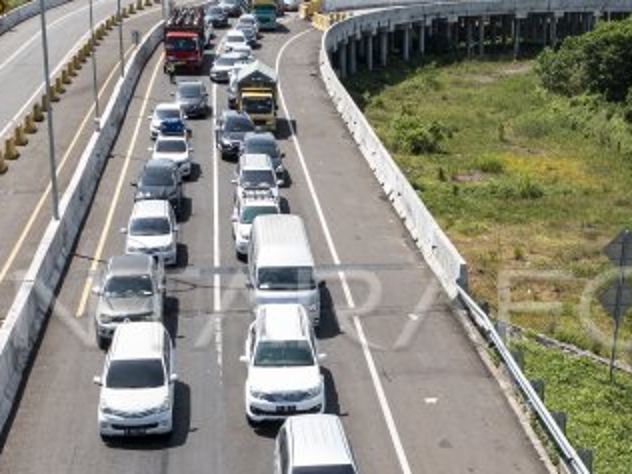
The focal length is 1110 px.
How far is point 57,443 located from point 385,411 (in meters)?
6.29

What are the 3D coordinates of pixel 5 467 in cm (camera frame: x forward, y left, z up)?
(1974, 548, -407)

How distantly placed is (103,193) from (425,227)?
502 inches

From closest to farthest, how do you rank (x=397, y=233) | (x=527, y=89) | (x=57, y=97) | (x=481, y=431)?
(x=481, y=431) → (x=397, y=233) → (x=57, y=97) → (x=527, y=89)

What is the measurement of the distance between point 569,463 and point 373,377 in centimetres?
580

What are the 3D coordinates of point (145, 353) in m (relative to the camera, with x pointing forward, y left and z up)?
(21.45, 3.27, -2.24)

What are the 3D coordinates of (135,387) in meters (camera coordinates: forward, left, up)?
(20.79, 3.36, -2.80)

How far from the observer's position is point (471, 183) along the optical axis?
47050mm

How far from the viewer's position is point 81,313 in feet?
90.8

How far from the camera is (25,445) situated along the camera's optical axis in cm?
2058

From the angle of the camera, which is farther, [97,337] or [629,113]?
[629,113]

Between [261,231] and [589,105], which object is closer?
[261,231]

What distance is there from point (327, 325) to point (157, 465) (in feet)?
25.4

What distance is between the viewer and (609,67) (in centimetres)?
6576

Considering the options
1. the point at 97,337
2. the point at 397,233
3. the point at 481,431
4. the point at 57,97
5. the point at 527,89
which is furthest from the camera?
the point at 527,89

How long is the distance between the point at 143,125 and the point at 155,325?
93.8 feet

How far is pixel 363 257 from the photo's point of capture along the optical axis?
3196 cm

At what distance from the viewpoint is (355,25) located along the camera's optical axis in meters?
74.1

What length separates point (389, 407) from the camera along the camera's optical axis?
72.5 ft

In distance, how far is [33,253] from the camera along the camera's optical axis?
33.8 metres

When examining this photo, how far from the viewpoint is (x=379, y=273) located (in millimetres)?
30482

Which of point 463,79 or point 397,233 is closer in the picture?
point 397,233

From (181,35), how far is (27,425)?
139 ft
